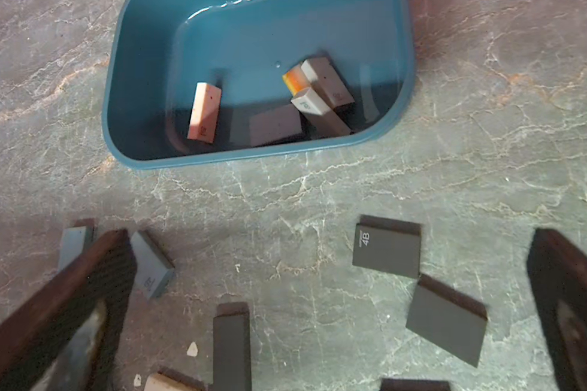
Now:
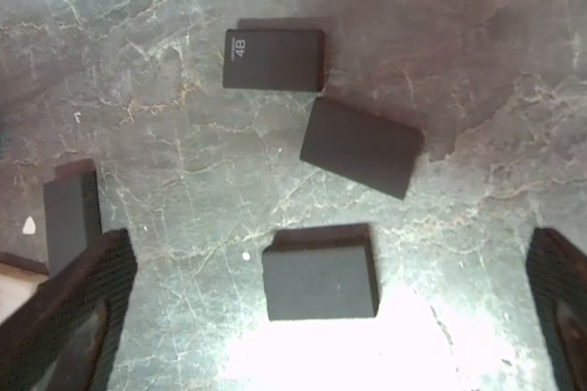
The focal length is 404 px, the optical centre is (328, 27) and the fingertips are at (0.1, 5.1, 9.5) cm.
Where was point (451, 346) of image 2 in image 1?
out of view
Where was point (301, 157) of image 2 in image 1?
[406, 325]
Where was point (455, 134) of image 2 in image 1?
[510, 323]
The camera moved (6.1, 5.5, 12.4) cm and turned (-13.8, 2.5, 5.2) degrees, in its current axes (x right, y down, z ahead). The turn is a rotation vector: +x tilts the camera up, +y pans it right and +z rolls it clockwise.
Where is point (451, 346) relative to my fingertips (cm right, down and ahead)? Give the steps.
Same point in image 1: out of view, so can't triangulate
Depth by eye ~ 15.0 cm
Right of the camera ~ 4.6 cm
Down from the camera ~ 11.1 cm
From the fingertips = (right, down, depth) - fingertips = (4.6, 11.1, 15.0) - (0.1, 5.1, 9.5) = (4.5, 6.0, 5.5) cm
Between the fingers? no
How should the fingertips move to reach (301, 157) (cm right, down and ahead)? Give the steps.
Same point in image 1: (406, 325)
Lens distortion: small
Corrected for the turn = (406, 325) rotated by (13.8, -2.5, -5.2) degrees = (398, 188)
Shift in x = 398 - 301 = 97 px
Pixels from centre = 398 - 328 = 70 px
Depth = (focal length * move right - pixels from centre * move ahead) / shift = (404 * 6.1 - 70 * 12.4) / 97 = (2464.4 - 868) / 97 = 1596.4 / 97 = 16.5 cm
Right of the camera ~ -1.1 cm
Down from the camera ~ 4.9 cm
From the fingertips = (right, down, depth) - fingertips = (-1.1, 4.9, 16.5) - (0.1, 5.1, 9.5) = (-1.2, -0.2, 7.0) cm
Between the fingers? no
